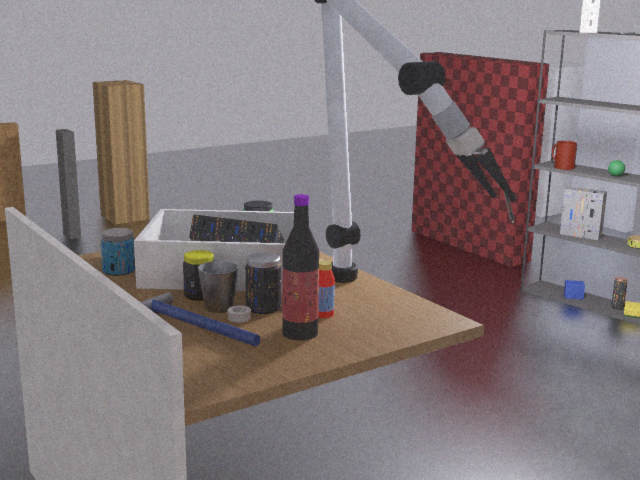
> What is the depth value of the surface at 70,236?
4.49 metres
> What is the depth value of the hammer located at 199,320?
1.81 metres
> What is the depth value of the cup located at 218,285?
1.88 metres
